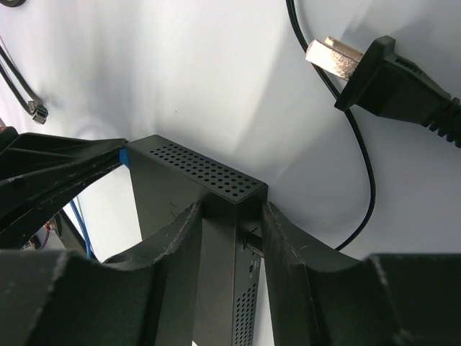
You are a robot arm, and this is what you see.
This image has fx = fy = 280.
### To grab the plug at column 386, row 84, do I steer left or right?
right

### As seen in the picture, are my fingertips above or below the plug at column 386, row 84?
below

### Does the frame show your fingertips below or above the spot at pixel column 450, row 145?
below

